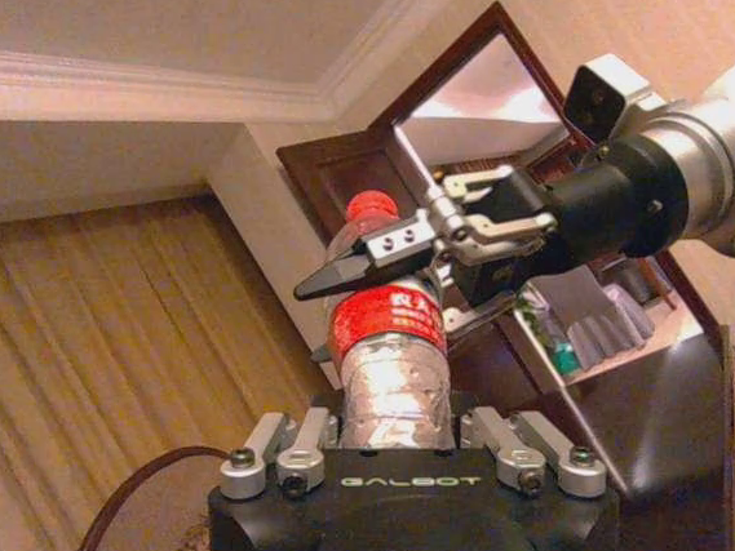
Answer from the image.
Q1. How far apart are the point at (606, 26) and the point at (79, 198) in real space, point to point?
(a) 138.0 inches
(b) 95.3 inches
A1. (b) 95.3 inches

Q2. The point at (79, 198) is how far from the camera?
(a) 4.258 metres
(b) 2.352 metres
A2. (b) 2.352 metres

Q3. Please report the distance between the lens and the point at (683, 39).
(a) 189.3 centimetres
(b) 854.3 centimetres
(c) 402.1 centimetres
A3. (a) 189.3 centimetres

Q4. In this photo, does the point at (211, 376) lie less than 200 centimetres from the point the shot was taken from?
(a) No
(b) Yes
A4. (a) No

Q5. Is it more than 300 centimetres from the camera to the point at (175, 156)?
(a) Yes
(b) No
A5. (b) No

